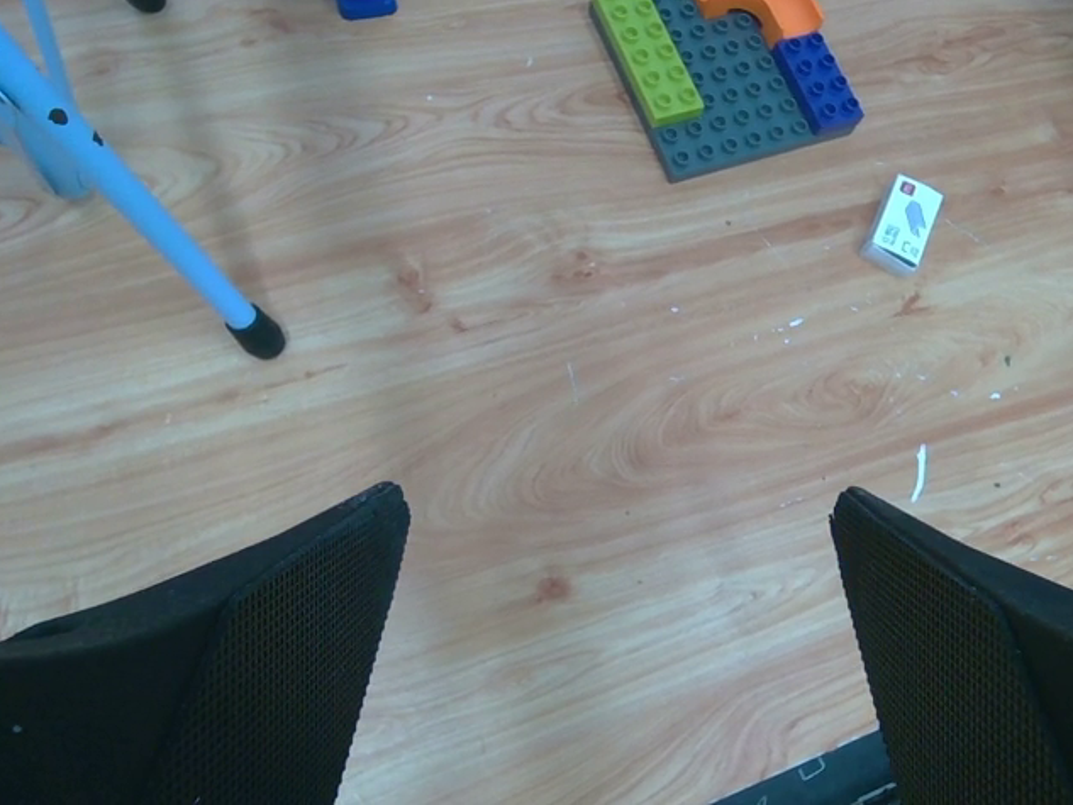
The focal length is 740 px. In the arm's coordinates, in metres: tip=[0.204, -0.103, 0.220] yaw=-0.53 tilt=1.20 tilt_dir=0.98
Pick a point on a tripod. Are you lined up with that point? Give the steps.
Tripod: at (107, 185)
Going straight down, the gripper lands at: (545, 585)
Offset right in the picture ≈ -0.166 m
Offset up in the picture ≈ 0.117 m
Picture right, in the arm's axes = (cos(yaw), sin(yaw)) = (cos(-0.53), sin(-0.53)) = (0.863, -0.506)
Picture up, in the arm's axes = (-sin(yaw), cos(yaw)) = (0.506, 0.863)
Move = offset right × picture right + offset up × picture up = -0.166 × (0.863, -0.506) + 0.117 × (0.506, 0.863) = (-0.084, 0.185) m
Target = tip + move = (0.204, -0.103) + (-0.084, 0.185) = (0.120, 0.082) m
Length of the move = √((-0.084)² + 0.185²) = 0.203 m
Lined up (within 0.02 m)? 0.203 ≥ 0.02, so no
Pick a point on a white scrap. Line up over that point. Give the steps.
White scrap: at (921, 475)
Going straight down, the gripper lands at: (545, 585)
Offset right in the picture ≈ 0.202 m
Offset up in the picture ≈ 0.065 m
Picture right, in the arm's axes = (cos(yaw), sin(yaw)) = (cos(-0.53), sin(-0.53)) = (0.863, -0.506)
Picture up, in the arm's axes = (-sin(yaw), cos(yaw)) = (0.506, 0.863)
Move = offset right × picture right + offset up × picture up = 0.202 × (0.863, -0.506) + 0.065 × (0.506, 0.863) = (0.207, -0.046) m
Target = tip + move = (0.204, -0.103) + (0.207, -0.046) = (0.411, -0.149) m
Length of the move = √(0.207² + (-0.046)²) = 0.212 m
Lined up before the move (within 0.02 m)? 0.212 ≥ 0.02, so no
